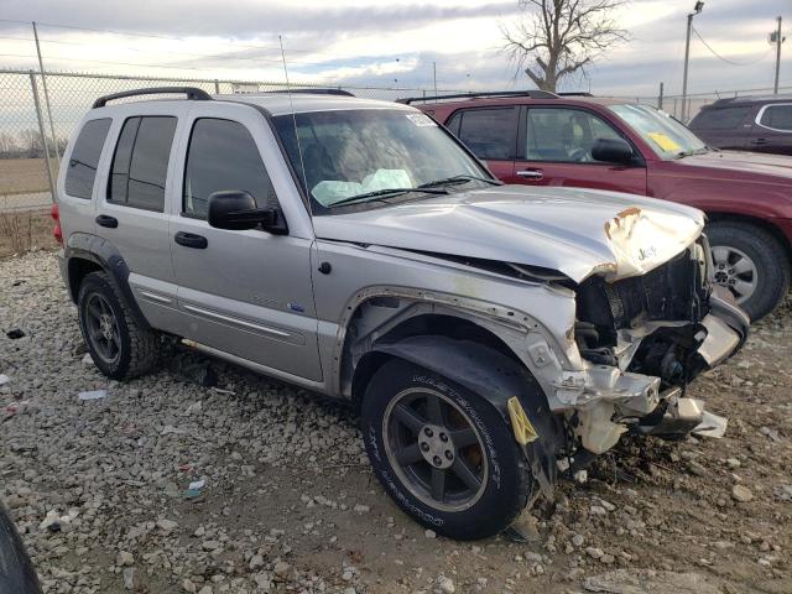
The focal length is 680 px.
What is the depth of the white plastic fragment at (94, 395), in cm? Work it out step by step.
Edges: (77, 396), (107, 393)
Actual size ≈ 21.0 cm
Apparent size = √((107 − 77)² + (396 − 393)²) = 30 px
Distance from the camera = focal length × actual size / apparent size = 680 × 21.0 / 30 = 476.0 cm
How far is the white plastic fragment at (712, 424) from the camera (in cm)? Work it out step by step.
Edges: (697, 424), (724, 435)
Actual size ≈ 16.4 cm
Apparent size = √((724 − 697)² + (435 − 424)²) = 29 px
Distance from the camera = focal length × actual size / apparent size = 680 × 16.4 / 29 = 384.6 cm
